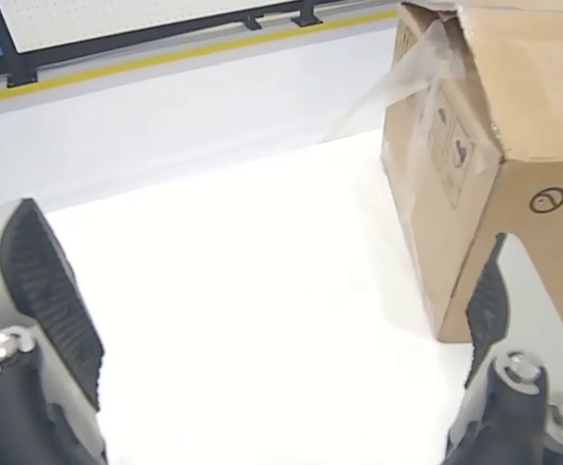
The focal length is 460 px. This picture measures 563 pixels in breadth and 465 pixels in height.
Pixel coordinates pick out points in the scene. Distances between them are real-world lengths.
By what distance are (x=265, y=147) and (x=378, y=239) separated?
127.2 cm

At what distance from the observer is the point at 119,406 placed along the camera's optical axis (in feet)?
1.024

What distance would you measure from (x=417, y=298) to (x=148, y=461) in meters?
0.226

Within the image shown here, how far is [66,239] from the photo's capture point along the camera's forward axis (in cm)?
42.4

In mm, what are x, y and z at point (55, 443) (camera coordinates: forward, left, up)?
(71, 35, -33)

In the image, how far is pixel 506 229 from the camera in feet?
0.823

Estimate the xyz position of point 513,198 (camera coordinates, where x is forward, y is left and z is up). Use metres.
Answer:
(0.235, -0.119, 0.018)

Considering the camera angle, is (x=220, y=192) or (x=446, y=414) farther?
(x=220, y=192)

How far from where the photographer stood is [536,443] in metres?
0.076

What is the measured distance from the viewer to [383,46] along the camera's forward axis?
222.5cm

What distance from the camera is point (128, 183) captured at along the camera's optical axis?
4.959ft

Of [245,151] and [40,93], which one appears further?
[40,93]

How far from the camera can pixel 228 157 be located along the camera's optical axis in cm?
160.0

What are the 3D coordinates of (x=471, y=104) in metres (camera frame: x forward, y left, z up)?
(0.257, -0.107, 0.072)

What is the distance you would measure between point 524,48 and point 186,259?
0.967ft

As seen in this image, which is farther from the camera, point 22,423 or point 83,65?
point 83,65

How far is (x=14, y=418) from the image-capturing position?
71 mm

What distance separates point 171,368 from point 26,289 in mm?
257

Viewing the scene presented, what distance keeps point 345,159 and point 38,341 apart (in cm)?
43.8

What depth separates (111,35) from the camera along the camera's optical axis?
6.995 feet

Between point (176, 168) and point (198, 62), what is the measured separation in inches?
33.23

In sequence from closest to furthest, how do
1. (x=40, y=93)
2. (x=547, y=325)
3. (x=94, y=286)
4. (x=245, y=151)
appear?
1. (x=547, y=325)
2. (x=94, y=286)
3. (x=245, y=151)
4. (x=40, y=93)

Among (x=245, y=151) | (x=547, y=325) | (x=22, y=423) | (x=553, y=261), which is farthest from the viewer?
(x=245, y=151)
